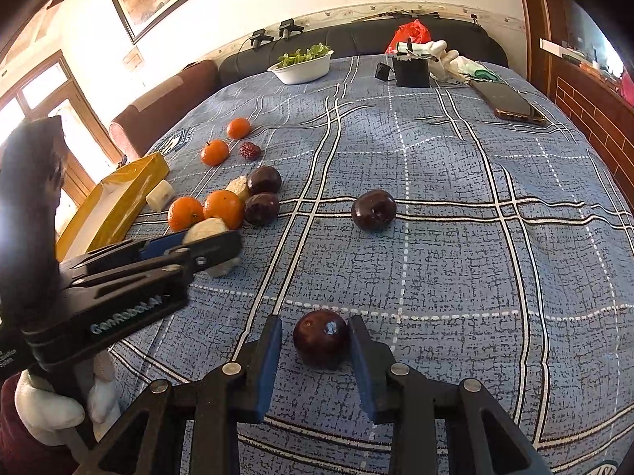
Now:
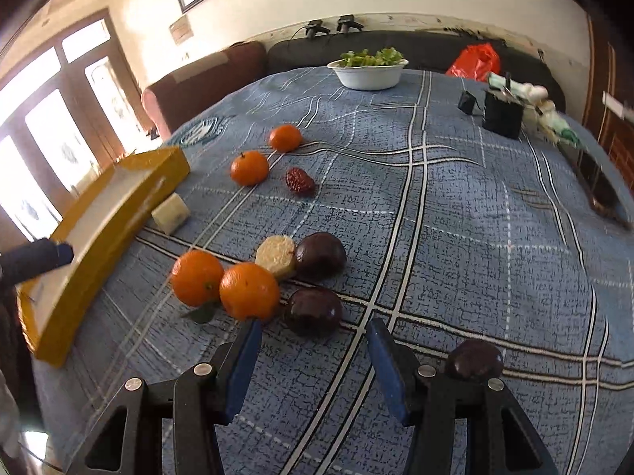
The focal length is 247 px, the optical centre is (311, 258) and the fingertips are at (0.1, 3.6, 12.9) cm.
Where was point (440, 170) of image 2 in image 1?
[349, 119]
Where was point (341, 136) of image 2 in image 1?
[280, 118]
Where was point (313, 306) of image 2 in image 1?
[259, 199]
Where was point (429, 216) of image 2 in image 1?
[341, 147]
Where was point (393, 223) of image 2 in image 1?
[313, 155]
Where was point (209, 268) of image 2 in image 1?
[193, 204]
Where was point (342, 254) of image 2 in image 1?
[278, 177]
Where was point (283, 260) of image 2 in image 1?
[240, 188]
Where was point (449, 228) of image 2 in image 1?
[356, 150]
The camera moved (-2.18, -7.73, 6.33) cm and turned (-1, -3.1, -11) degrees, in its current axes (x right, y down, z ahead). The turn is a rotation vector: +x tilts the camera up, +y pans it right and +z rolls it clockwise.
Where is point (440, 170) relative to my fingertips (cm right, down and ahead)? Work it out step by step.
Match in image 1: (349, 119)
Lens distortion: too large to triangulate
Estimated depth: about 17.6 cm
Right of the camera: about 10.7 cm
Down from the camera: about -7.3 cm
Offset = (right, down, depth) - fingertips = (10.7, -7.3, 17.6) - (0.1, 3.6, 12.9) = (10.6, -10.9, 4.7) cm
If I closed now, would that point be between the fingertips? no
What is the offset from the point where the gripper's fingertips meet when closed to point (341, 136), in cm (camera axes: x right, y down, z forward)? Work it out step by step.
Match in image 1: (280, 118)
Lens distortion: too large to triangulate
Estimated depth: about 25.7 cm
Right of the camera: about 3.4 cm
Down from the camera: about -14.1 cm
Offset = (right, down, depth) - fingertips = (3.4, -14.1, 25.7) - (0.1, 3.6, 12.9) = (3.3, -17.7, 12.8) cm
If I closed now, would that point be between the fingertips? no
